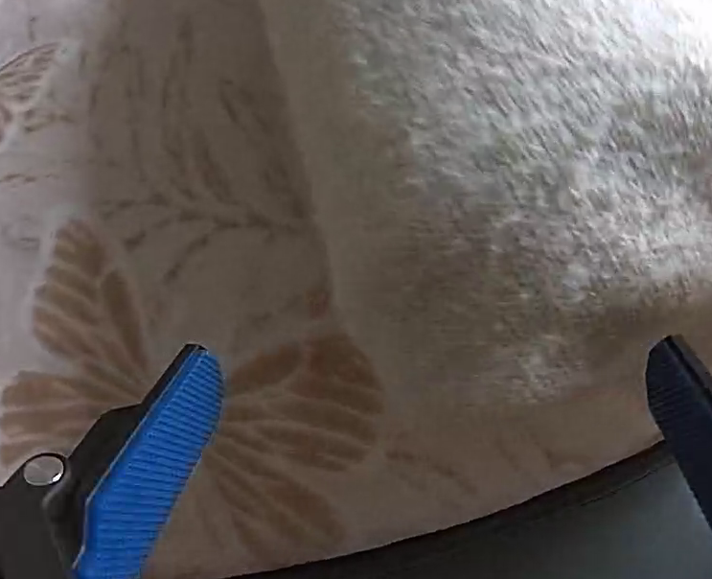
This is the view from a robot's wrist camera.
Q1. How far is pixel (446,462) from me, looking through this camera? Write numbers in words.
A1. eighteen centimetres

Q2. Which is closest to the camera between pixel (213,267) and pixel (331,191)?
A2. pixel (331,191)

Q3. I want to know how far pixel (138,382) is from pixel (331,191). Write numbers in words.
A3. ten centimetres

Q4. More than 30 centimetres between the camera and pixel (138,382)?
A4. no

